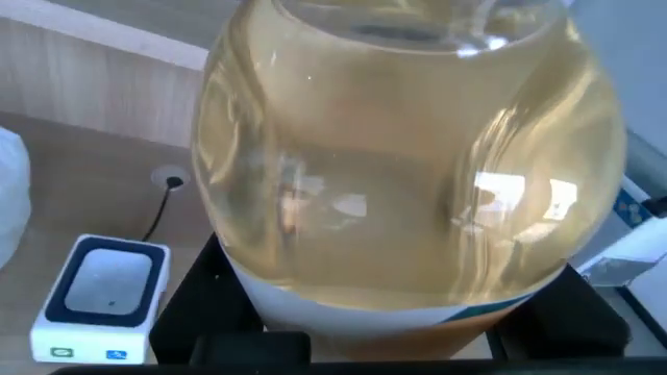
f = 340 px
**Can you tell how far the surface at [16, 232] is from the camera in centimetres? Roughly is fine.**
40 centimetres

